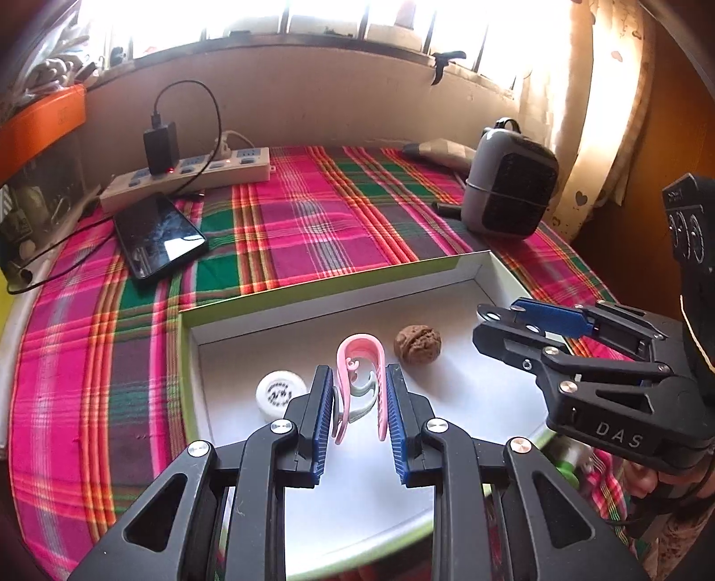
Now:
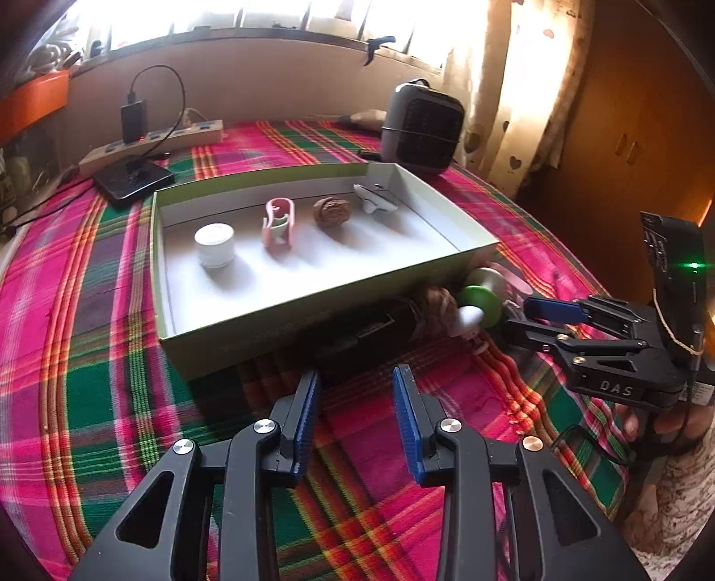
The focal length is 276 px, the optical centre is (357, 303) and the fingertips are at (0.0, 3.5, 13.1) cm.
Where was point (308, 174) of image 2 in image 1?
[388, 278]
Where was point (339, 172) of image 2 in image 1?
[426, 271]
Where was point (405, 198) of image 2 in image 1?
[496, 297]
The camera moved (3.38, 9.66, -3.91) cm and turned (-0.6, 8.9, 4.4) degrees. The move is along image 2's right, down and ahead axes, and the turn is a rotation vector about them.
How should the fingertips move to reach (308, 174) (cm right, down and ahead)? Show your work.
Same point in image 1: (388, 278)
Lens distortion: too large to triangulate
Depth ≈ 22.8 cm
Right of the camera ≈ -4.5 cm
Down from the camera ≈ -11.7 cm
From the fingertips = (right, down, depth) − fingertips = (-4.5, -11.7, 22.8) − (0.0, 3.5, 13.1) = (-4.5, -15.2, 9.7) cm
If I closed now, would that point be between the fingertips? no
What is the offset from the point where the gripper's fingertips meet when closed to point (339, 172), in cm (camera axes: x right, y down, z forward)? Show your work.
Same point in image 1: (426, 271)
Lens distortion: too large to triangulate
Depth ≈ 24.4 cm
Right of the camera ≈ -1.8 cm
Down from the camera ≈ -12.6 cm
From the fingertips = (right, down, depth) − fingertips = (-1.8, -12.6, 24.4) − (0.0, 3.5, 13.1) = (-1.8, -16.1, 11.3) cm
If I closed now, would that point be between the fingertips? no
